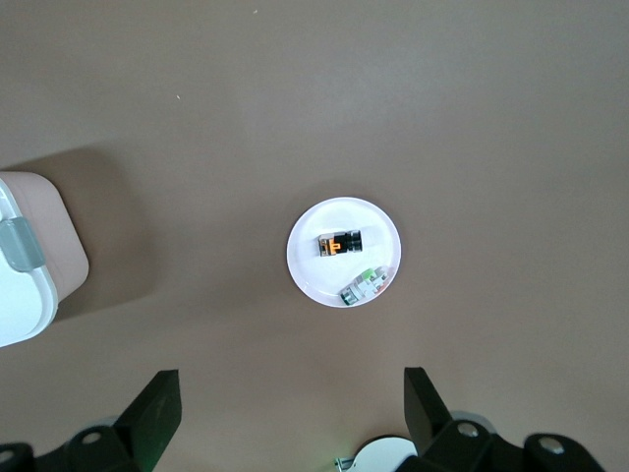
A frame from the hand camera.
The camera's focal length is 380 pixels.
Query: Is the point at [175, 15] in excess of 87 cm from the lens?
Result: no
